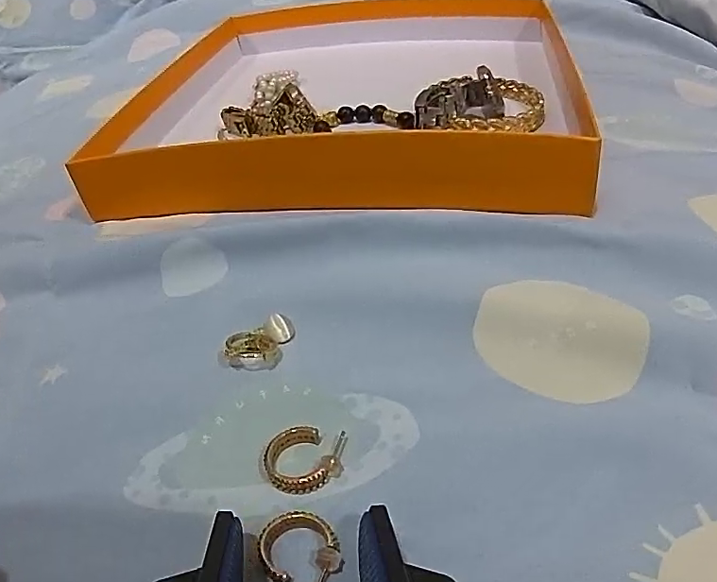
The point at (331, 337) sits 6.5 inches from the camera.
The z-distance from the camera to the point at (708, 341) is 5.7 inches.
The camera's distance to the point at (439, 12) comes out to 13.4 inches.
